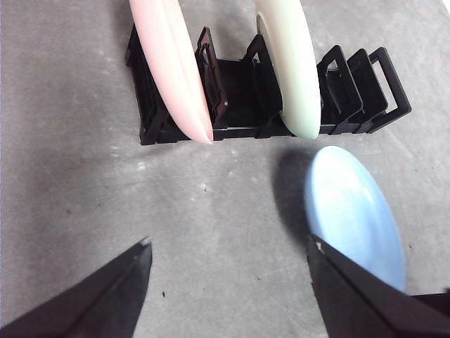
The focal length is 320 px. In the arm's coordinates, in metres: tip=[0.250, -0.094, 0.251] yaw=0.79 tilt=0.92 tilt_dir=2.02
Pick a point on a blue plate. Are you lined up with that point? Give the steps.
Blue plate: at (349, 214)
Going straight down, the gripper lands at: (137, 303)
Gap right in the image ≈ 0.285 m
Gap up in the image ≈ 0.129 m
Image right, in the arm's axes = (cos(yaw), sin(yaw)) = (cos(0.79), sin(0.79)) = (0.704, 0.710)
Image up, in the arm's axes = (-sin(yaw), cos(yaw)) = (-0.710, 0.704)
Move = gap right × image right + gap up × image up = 0.285 × (0.704, 0.710) + 0.129 × (-0.710, 0.704) = (0.109, 0.293) m
Target = tip + move = (0.250, -0.094) + (0.109, 0.293) = (0.359, 0.199) m
Length of the move = √(0.109² + 0.293²) = 0.313 m
Lined up (within 0.02 m)? 0.313 ≥ 0.02, so no
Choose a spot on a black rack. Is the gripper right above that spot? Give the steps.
Black rack: at (242, 94)
Going straight down, the gripper lands at: (137, 303)
Gap right in the image ≈ 0.107 m
Gap up in the image ≈ 0.277 m
Image right, in the arm's axes = (cos(yaw), sin(yaw)) = (cos(0.79), sin(0.79)) = (0.704, 0.710)
Image up, in the arm's axes = (-sin(yaw), cos(yaw)) = (-0.710, 0.704)
Move = gap right × image right + gap up × image up = 0.107 × (0.704, 0.710) + 0.277 × (-0.710, 0.704) = (-0.121, 0.271) m
Target = tip + move = (0.250, -0.094) + (-0.121, 0.271) = (0.129, 0.177) m
Length of the move = √((-0.121)² + 0.271²) = 0.297 m
Lined up (within 0.02 m)? 0.297 ≥ 0.02, so no
